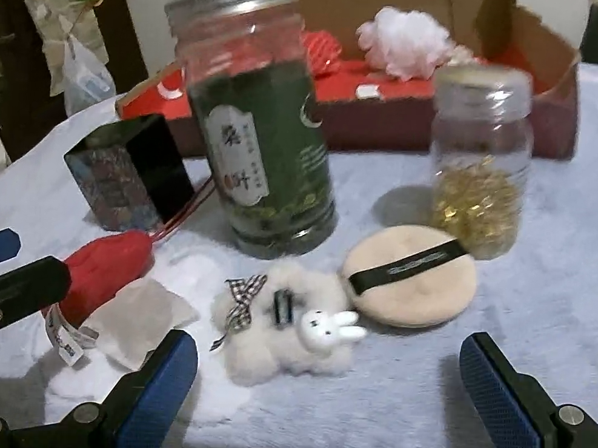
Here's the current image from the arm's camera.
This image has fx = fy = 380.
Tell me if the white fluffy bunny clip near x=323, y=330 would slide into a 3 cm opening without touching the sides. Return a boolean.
true

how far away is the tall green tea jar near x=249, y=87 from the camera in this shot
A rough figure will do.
13 cm

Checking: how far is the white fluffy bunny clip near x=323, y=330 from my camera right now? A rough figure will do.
12 cm

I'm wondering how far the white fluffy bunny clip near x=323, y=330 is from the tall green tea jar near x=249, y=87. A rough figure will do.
9 cm

